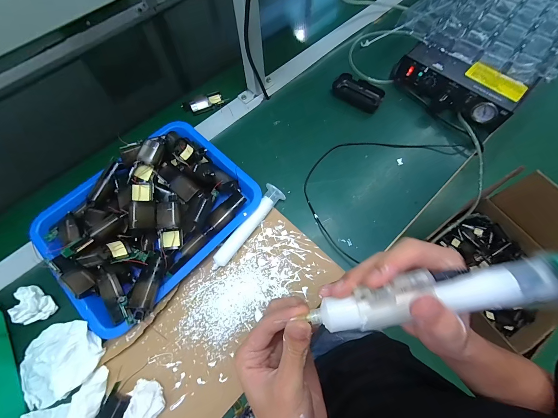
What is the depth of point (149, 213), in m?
0.399
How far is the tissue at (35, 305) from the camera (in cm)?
40.4
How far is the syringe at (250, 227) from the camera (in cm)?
44.0
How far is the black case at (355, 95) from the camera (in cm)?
56.9
